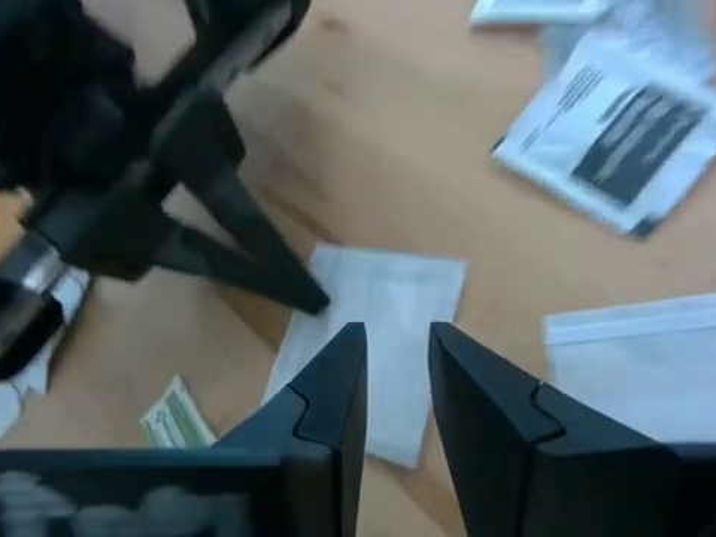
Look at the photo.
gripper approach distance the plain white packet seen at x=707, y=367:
0.9 centimetres
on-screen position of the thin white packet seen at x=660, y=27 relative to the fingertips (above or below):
above
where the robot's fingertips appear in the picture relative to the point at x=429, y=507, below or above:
above
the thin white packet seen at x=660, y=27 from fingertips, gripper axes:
8.6 centimetres to the right, then 7.3 centimetres up, then 7.8 centimetres forward
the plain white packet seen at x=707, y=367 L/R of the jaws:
right
